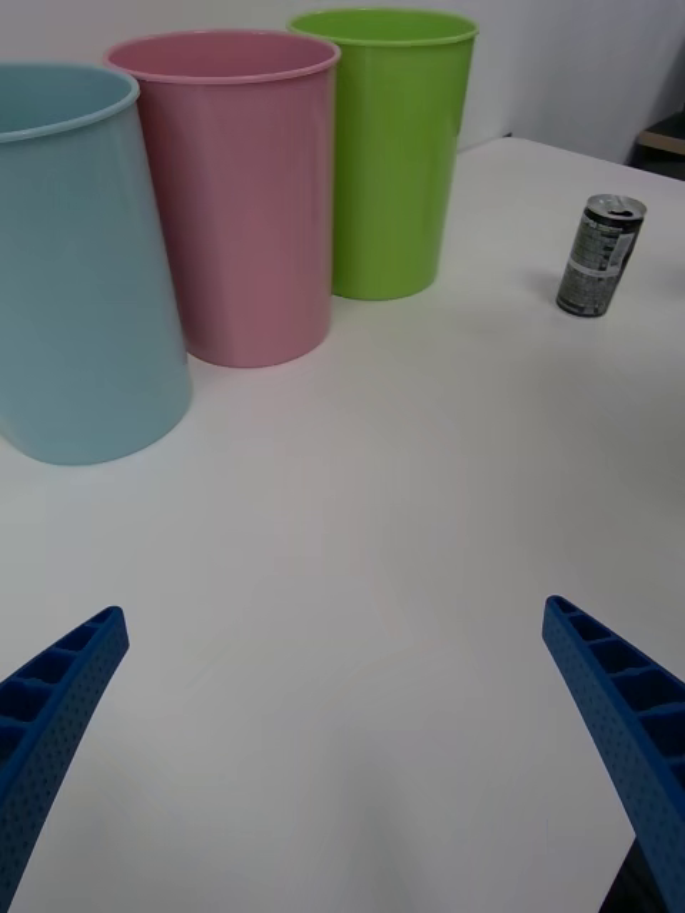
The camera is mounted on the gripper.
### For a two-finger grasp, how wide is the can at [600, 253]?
5.1 cm, roughly.

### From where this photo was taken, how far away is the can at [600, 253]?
The depth is 50.1 cm.

